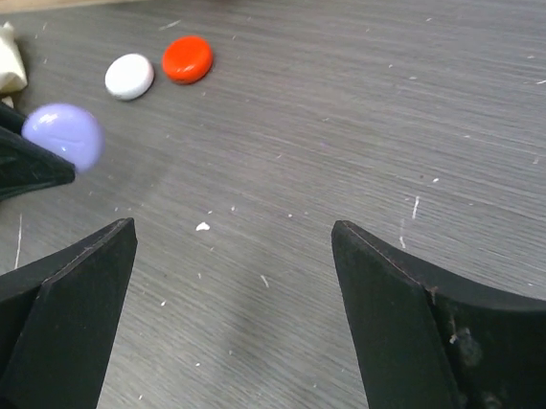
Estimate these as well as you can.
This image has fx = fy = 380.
How far away is the red-orange cap at (189, 56) from the hand's fingertips?
Options: 24.5cm | 125.6cm | 42.3cm | 72.9cm
-> 24.5cm
How much approach distance remains between the fingertips and the white round cap at (129, 76)?
Options: 22.8cm | 12.3cm
-> 22.8cm
For alignment with the white round cap at (129, 76), would you move the gripper left or right?
Options: right | left
-> left
